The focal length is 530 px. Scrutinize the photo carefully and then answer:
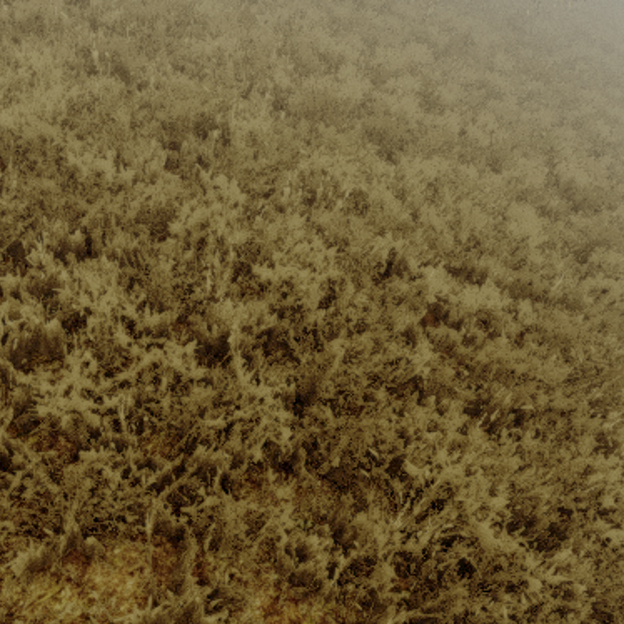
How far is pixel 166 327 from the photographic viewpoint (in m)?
4.00

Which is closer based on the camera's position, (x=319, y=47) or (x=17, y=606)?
(x=17, y=606)

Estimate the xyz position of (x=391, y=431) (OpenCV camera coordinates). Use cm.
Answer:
(56, 84, 376)

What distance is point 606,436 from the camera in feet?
15.4

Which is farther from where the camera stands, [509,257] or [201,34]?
[201,34]

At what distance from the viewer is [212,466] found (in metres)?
3.37

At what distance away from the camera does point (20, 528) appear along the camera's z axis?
2.78m

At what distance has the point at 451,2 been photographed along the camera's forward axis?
15.3 meters

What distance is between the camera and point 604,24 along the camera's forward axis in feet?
75.9

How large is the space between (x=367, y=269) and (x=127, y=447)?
258cm

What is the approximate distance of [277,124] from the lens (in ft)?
21.5

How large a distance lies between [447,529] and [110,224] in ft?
11.5

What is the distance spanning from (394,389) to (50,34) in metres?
5.50

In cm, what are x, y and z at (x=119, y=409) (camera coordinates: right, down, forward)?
(-115, 58, 317)

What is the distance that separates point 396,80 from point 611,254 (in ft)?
15.8

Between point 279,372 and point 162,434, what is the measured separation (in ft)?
2.92

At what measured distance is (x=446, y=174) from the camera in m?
7.17

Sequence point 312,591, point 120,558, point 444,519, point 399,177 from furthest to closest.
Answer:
1. point 399,177
2. point 444,519
3. point 312,591
4. point 120,558

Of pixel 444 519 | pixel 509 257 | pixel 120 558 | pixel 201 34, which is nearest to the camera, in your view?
pixel 120 558

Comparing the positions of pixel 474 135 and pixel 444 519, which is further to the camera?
pixel 474 135

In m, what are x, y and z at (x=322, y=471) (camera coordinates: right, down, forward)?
(0.07, 1.06, 3.54)

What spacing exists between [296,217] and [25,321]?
242cm

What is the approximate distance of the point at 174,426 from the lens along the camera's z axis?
3.37m
